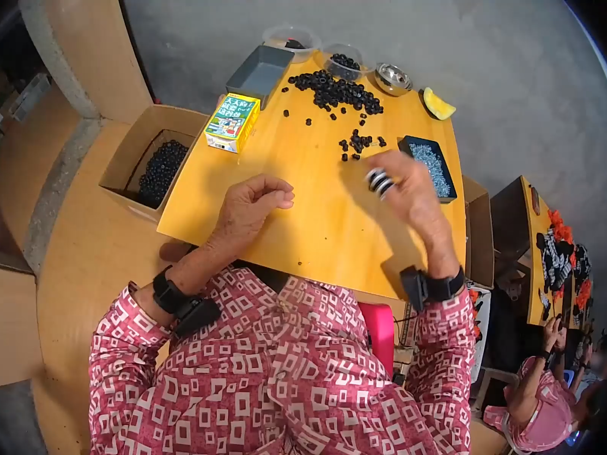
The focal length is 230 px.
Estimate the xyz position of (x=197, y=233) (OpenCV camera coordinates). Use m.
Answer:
(-0.158, 0.008, 0.324)

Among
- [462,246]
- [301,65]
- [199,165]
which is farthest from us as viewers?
[301,65]

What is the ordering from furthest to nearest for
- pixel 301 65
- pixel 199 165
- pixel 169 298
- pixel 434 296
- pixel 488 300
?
pixel 488 300 → pixel 301 65 → pixel 199 165 → pixel 434 296 → pixel 169 298

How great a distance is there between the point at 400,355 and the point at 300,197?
568mm

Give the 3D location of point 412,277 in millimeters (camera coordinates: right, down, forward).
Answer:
(159, 73, 311)

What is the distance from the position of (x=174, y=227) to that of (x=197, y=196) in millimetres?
60

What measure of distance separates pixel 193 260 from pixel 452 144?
66.6 cm

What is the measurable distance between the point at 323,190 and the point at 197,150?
0.231 m

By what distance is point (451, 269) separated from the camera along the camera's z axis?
0.868ft

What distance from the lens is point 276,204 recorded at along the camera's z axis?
31.6cm

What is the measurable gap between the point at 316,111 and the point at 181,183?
0.297 metres

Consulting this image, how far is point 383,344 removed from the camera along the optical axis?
13.56 inches

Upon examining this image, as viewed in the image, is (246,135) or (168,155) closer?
(246,135)

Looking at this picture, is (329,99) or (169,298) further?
(329,99)

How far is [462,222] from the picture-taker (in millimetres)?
449

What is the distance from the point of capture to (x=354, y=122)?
0.453 m

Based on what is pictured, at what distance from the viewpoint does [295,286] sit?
0.329 meters

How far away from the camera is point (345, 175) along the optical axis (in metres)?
0.408

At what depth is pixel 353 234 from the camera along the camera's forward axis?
1.254 ft

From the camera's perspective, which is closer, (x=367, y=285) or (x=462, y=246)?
(x=367, y=285)

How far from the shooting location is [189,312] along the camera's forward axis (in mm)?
264

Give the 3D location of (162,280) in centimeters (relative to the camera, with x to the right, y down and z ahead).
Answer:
(-17.4, 6.6, 24.6)

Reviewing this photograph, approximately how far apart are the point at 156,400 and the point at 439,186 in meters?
0.583
